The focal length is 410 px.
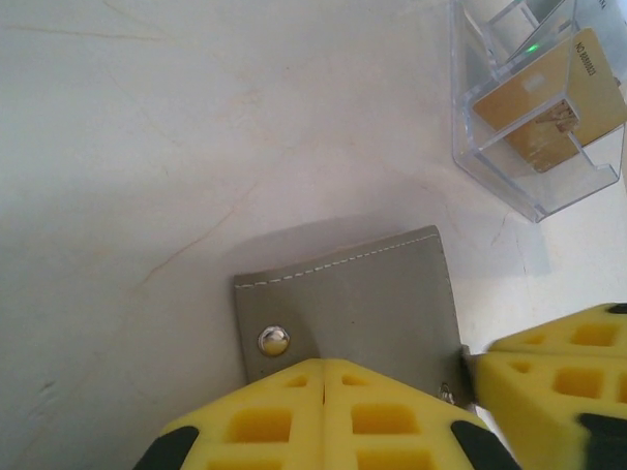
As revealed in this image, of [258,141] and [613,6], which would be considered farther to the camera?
[613,6]

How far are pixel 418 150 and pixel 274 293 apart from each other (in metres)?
0.096

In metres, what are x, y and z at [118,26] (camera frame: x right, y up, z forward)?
(-0.040, 0.043, 0.083)

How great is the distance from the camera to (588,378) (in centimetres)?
9.8

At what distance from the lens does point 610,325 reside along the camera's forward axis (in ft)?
0.365

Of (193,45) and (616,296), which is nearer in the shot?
(193,45)

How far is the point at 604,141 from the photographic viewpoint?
223 mm

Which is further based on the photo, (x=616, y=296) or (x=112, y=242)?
(x=616, y=296)

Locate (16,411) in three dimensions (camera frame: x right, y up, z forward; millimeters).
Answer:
(-46, -28, 63)

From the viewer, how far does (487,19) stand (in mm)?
241

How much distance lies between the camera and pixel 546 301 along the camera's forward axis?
24.7 cm

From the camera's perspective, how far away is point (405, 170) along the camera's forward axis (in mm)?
152

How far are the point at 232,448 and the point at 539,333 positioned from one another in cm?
10.2

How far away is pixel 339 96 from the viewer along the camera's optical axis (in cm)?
13.1

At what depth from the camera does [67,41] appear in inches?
2.97

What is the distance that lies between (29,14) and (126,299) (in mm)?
54

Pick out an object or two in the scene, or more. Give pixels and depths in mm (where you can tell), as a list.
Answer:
- card holder (347, 296): 107 mm
- clear plastic box (535, 175)
